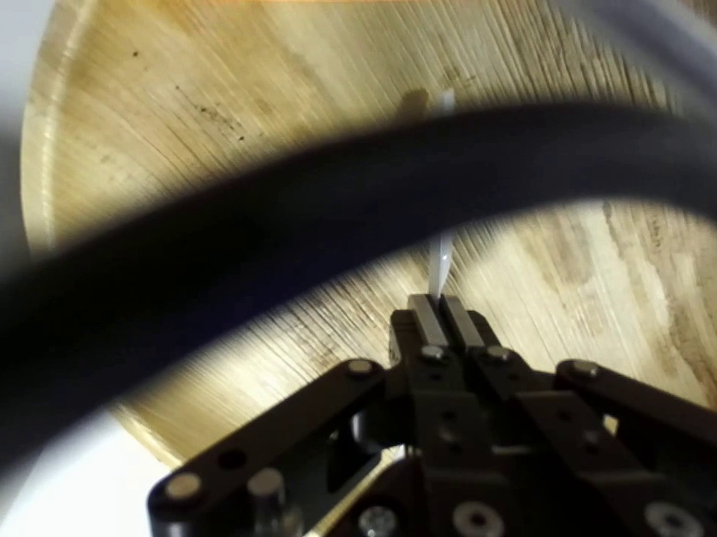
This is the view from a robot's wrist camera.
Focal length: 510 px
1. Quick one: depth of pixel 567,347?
19.6 centimeters, roughly.
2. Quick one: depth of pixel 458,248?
18.1 centimeters, roughly.
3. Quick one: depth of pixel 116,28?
13.7 centimeters, roughly.
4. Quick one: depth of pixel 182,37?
14.7 centimeters, roughly.
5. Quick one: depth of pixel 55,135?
13.9 centimeters, roughly.
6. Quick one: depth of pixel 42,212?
14.6 centimeters, roughly.
